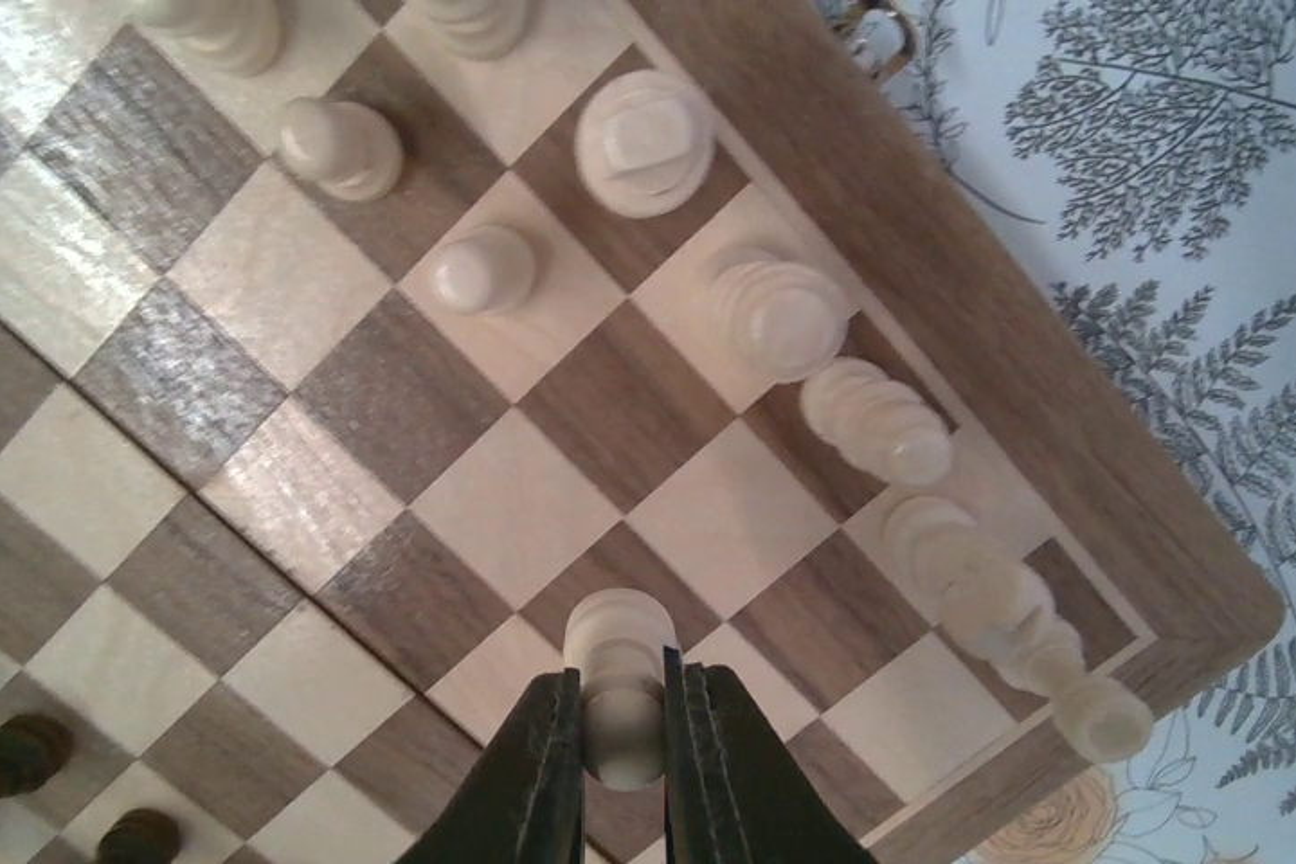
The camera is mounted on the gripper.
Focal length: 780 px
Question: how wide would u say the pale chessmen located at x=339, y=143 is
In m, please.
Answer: about 0.014 meters

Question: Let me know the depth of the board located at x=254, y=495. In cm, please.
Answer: about 15.1 centimeters

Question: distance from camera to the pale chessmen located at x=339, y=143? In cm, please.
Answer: about 11.1 centimeters

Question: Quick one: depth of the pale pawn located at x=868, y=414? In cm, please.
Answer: about 11.7 centimeters

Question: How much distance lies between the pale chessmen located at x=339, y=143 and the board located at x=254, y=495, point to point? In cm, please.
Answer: about 7.4 centimeters

